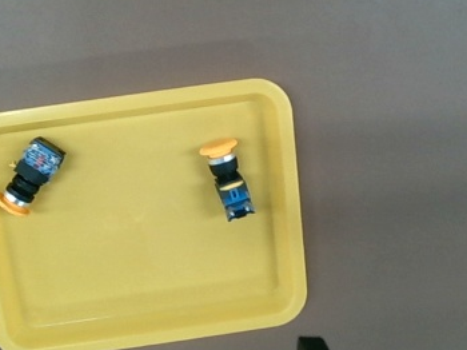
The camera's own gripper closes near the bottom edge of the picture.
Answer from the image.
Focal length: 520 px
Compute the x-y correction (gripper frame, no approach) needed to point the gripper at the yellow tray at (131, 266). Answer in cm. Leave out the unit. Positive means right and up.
-4.5, -10.0
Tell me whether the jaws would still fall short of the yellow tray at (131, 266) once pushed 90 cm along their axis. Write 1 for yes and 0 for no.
0
